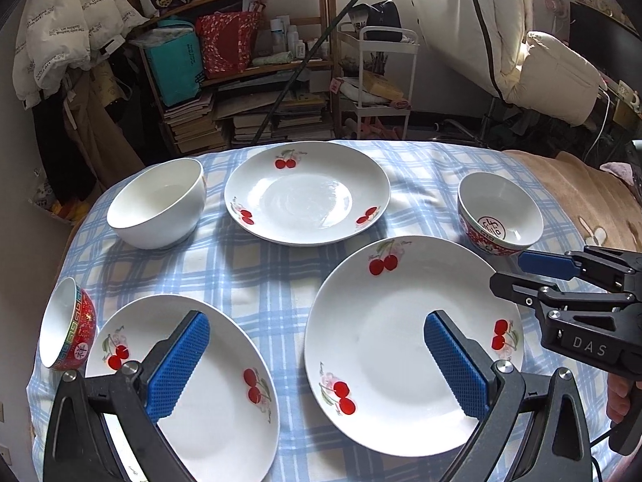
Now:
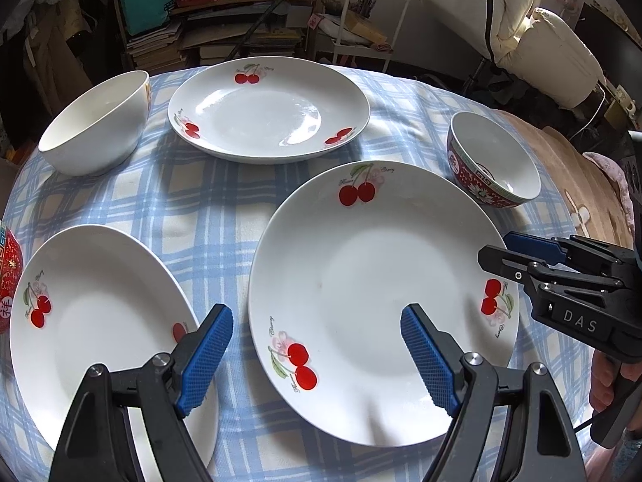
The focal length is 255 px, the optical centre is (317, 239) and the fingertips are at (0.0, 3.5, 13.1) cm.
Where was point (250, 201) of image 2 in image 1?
[301, 276]
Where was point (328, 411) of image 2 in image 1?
[364, 430]
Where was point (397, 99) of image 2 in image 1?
[414, 168]
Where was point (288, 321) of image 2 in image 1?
[334, 365]
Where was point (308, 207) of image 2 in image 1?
[347, 279]
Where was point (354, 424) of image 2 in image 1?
[386, 439]
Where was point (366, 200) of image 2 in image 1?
[391, 268]
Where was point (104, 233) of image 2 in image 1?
[183, 301]
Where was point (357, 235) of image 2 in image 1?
[386, 297]
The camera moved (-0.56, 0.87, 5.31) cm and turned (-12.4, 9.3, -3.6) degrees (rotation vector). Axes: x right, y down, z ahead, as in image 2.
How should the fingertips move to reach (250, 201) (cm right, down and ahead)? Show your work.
In image 1: (301, 276)
Lens distortion: too large to triangulate
Depth by eye ~ 17.4 cm
Right of the camera ~ -4.7 cm
Down from the camera ~ -2.7 cm
From the fingertips = (right, down, depth) - fingertips = (-4.7, -2.7, 17.4) - (0.0, 3.5, 13.1) = (-4.7, -6.2, 4.3) cm
Would closing now pinch that exact spot? no
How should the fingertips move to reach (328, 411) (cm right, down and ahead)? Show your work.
In image 1: (364, 430)
Lens distortion: too large to triangulate
Depth by eye ~ 11.5 cm
Right of the camera ~ 0.6 cm
Down from the camera ~ 9.3 cm
From the fingertips = (right, down, depth) - fingertips = (0.6, 9.3, 11.5) - (0.0, 3.5, 13.1) = (0.6, 5.8, -1.6) cm
Would closing now pinch that exact spot? no
